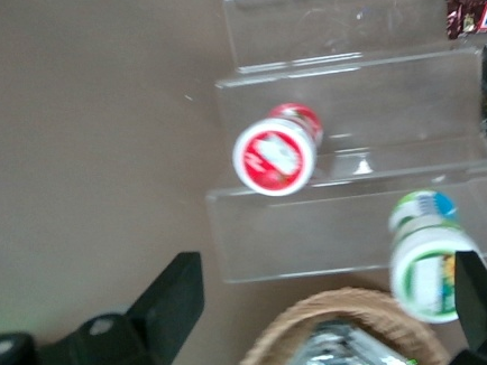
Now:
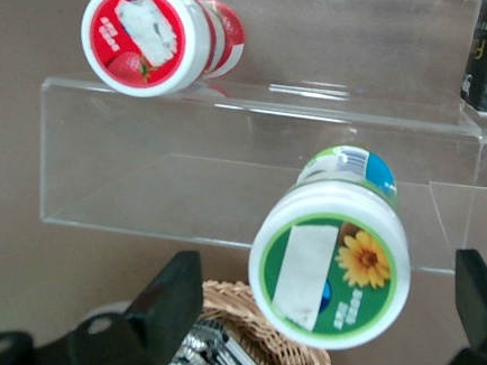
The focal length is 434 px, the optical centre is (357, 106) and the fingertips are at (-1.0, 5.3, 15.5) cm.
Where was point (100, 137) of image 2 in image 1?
[254, 222]
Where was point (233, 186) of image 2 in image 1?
[348, 232]
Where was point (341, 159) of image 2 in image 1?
[419, 204]
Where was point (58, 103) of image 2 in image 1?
[223, 208]
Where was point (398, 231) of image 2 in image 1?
[468, 241]
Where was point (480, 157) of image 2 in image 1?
out of view
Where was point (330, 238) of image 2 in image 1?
[436, 263]
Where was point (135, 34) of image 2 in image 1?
[270, 159]
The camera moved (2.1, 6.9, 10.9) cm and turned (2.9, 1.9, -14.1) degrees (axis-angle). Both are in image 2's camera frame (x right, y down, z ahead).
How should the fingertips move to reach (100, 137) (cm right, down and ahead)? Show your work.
Match in image 1: (254, 222)
Lens distortion: small
Corrected for the turn = (254, 222) rotated by (-2.9, -1.9, 14.1) degrees = (209, 216)
Disparity in x = 209 - 100 = 109 px
Pixels from centre = 209 - 357 = -148 px
Depth = (focal length * move right - pixels from centre * move ahead) / disparity = (434 * 2.1 - (-148) * 10.9) / 109 = (911.4 - (-1613.2)) / 109 = 2524.6 / 109 = 23.2 cm
Right of the camera = (x - centre x) * depth / focal length = (100 - 357) * 23.2 / 434 = -13.7 cm
Down from the camera = (y - centre y) * depth / focal length = (137 - 106) * 23.2 / 434 = 1.7 cm
From the fingertips = (right, down, depth) - fingertips = (-13.7, 1.7, 23.2) - (-1.0, 5.3, 15.5) = (-12.7, -3.6, 7.7) cm
Between the fingers? no
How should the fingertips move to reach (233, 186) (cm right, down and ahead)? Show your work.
Match in image 1: (348, 232)
Lens distortion: small
Corrected for the turn = (348, 232) rotated by (-2.9, -1.9, 14.1) degrees = (300, 248)
Disparity in x = 300 - 233 = 67 px
Pixels from centre = 300 - 357 = -57 px
Depth = (focal length * move right - pixels from centre * move ahead) / disparity = (434 * 2.1 - (-57) * 10.9) / 67 = (911.4 - (-621.3)) / 67 = 1532.7 / 67 = 22.9 cm
Right of the camera = (x - centre x) * depth / focal length = (233 - 357) * 22.9 / 434 = -6.5 cm
Down from the camera = (y - centre y) * depth / focal length = (186 - 106) * 22.9 / 434 = 4.2 cm
From the fingertips = (right, down, depth) - fingertips = (-6.5, 4.2, 22.9) - (-1.0, 5.3, 15.5) = (-5.5, -1.1, 7.4) cm
Between the fingers? no
